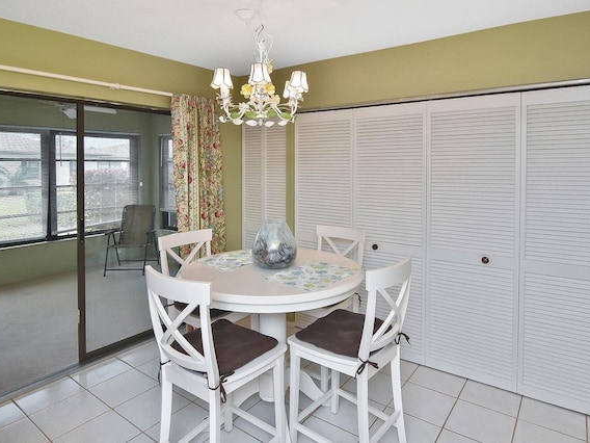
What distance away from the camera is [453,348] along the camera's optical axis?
2.81 meters

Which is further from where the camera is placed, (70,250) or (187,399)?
(70,250)

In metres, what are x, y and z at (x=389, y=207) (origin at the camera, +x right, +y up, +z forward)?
(0.74, 0.11, 3.04)

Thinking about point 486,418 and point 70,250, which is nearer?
point 486,418

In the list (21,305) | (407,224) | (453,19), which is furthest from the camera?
(21,305)

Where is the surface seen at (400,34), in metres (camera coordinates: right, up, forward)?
(0.74, 1.30, 2.69)

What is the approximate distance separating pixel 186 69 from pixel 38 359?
2.63 meters

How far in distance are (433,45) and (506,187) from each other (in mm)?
1143

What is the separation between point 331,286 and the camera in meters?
2.06

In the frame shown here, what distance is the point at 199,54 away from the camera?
3.18m

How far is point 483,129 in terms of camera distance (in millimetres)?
2588

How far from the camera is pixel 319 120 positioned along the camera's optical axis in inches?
133

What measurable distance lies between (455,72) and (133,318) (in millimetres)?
3238

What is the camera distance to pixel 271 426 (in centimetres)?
205

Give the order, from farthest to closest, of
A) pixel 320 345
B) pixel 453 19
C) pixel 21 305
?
pixel 21 305 → pixel 453 19 → pixel 320 345

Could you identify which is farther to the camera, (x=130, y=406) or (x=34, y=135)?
(x=34, y=135)

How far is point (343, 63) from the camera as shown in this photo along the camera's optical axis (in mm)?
3216

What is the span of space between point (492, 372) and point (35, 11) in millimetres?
3690

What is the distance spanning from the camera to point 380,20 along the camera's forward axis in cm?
245

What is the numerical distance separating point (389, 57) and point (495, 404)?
2542 millimetres

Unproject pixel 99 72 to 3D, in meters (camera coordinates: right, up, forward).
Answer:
(-1.42, 1.08, 2.85)

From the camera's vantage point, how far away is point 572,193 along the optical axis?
2322 mm

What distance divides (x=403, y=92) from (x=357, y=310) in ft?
5.53
